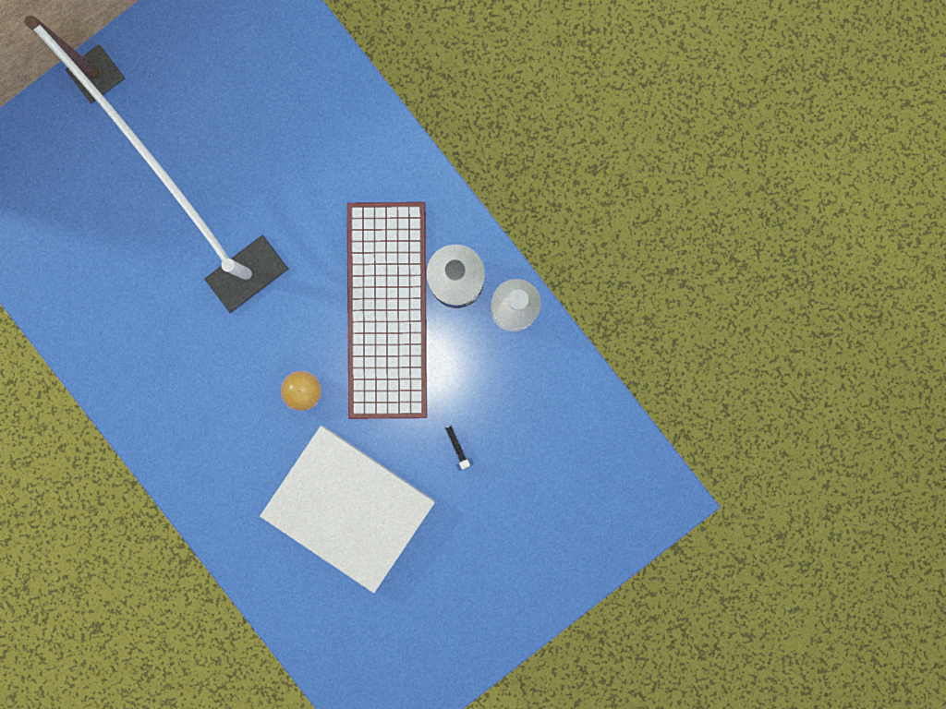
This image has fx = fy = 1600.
Operator: how far away is the point at (653, 537) from the camera in this shot
[m] Just the number.
Robot: 2.7
Operator: Would you say the box near (347, 509) lies more than 1.5 m from where the camera is?
Robot: Yes
Operator: Please verify whether the lens is less than 0.98 m from the bottle near (455, 276).
Robot: No
Operator: Does the bolt near (458, 450) lie beyond 1.8 m of the camera?
Robot: Yes
Operator: Which one is more distant from the lens: the keyboard near (386, 310) or the point at (479, 188)?
Robot: point at (479, 188)
Operator: Determine whether the point at (831, 154) or the point at (332, 680) is closer to the camera.
Robot: point at (332, 680)
